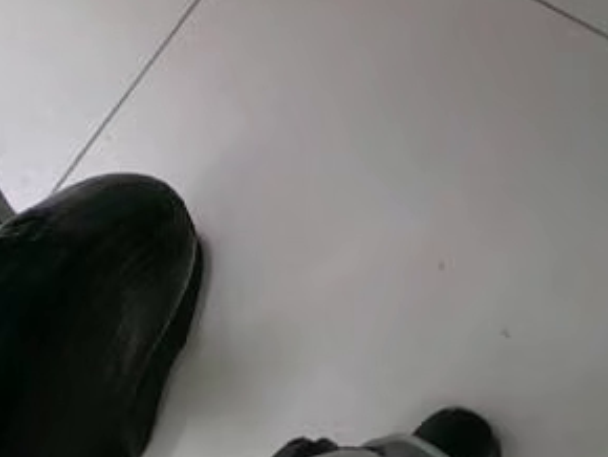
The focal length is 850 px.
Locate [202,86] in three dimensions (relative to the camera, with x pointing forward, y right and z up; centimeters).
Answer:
(71.3, -8.5, 12.0)

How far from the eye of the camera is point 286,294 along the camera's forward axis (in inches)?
26.35

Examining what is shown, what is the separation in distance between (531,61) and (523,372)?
23.8cm

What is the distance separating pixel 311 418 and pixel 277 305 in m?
0.087

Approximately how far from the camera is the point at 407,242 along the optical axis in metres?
0.661

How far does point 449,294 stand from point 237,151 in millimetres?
204

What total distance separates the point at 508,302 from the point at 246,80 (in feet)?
0.909

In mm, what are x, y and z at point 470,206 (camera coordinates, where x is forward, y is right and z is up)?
(656, 129, 18)

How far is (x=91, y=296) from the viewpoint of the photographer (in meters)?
0.077

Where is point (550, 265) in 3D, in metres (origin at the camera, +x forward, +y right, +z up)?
(0.637, 0.185, -0.027)

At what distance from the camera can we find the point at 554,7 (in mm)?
662

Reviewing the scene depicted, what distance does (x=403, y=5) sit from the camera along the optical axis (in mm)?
689

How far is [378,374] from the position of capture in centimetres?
64.6

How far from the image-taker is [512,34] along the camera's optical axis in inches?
26.33

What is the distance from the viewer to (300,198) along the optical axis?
2.231 ft

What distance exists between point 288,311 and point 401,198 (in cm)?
12.3

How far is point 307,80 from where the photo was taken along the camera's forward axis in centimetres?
69.8
